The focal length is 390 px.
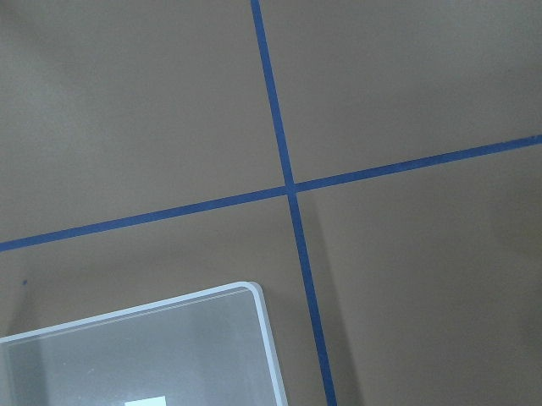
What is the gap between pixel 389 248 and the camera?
0.42m

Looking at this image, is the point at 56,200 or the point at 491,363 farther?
the point at 56,200

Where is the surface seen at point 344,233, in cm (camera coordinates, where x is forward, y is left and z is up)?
(42.6, -7.9, -3.1)

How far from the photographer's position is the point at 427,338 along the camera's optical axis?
1.343 feet

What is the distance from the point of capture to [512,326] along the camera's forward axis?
1.326ft

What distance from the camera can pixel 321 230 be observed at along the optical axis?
42.8cm

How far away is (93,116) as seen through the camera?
1.510 feet

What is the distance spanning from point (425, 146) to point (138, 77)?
0.34 metres

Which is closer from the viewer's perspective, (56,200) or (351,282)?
(351,282)

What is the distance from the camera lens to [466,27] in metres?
0.44

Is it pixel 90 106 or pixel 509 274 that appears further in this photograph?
pixel 90 106

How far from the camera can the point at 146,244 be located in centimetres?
44.2

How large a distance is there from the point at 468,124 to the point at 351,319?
0.805 feet

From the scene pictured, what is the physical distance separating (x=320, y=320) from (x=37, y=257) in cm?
32.7

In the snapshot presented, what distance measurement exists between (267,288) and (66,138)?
29.1 centimetres

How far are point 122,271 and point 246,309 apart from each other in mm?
146

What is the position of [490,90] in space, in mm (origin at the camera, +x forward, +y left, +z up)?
(428, -239, 125)

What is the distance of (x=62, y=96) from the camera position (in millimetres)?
465

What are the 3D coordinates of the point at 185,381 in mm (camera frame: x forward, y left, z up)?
(423, 92, -190)

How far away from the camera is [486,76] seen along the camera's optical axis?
0.43 m

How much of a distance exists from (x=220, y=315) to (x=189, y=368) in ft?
0.21
